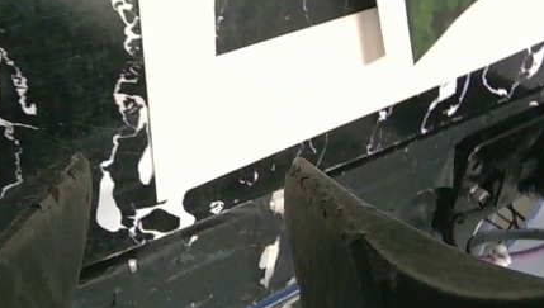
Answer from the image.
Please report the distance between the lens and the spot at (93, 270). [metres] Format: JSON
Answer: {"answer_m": 0.193}
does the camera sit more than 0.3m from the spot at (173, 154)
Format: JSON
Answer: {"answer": false}
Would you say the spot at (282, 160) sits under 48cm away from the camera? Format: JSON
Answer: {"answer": true}
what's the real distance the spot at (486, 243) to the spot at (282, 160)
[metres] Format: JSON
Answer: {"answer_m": 0.224}
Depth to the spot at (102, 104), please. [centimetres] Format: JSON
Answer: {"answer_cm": 15.8}
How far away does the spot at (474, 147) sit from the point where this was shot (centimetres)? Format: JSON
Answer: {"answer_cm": 32.2}
